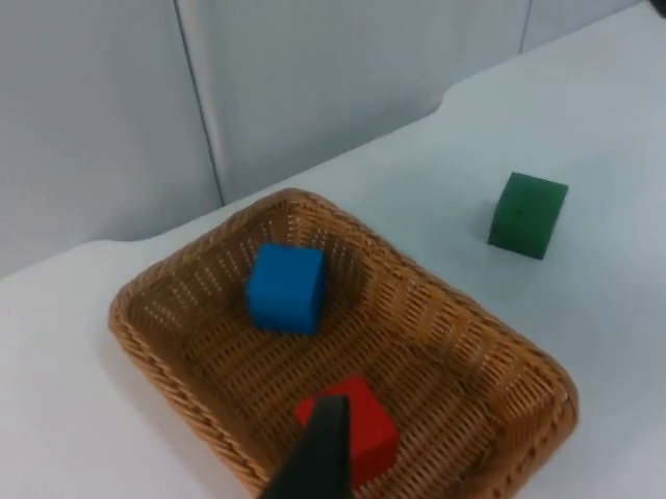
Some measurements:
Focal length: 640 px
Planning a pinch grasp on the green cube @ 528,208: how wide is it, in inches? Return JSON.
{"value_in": 1.9}
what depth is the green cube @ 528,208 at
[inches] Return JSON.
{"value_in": 20.9}
